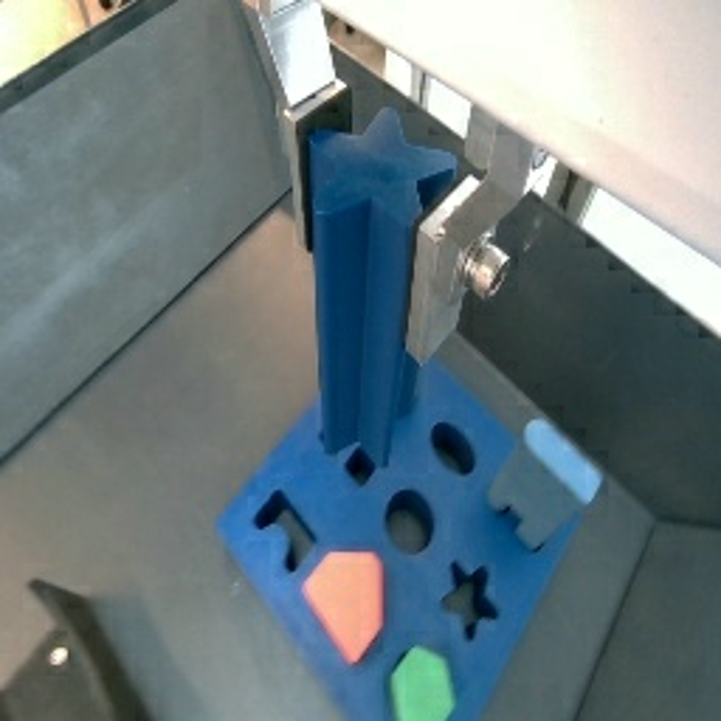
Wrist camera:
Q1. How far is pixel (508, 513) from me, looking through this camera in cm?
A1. about 38.2 cm

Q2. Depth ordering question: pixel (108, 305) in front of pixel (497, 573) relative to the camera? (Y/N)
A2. N

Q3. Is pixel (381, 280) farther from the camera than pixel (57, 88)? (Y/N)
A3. N

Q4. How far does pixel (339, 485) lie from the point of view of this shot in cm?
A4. about 39.2 cm

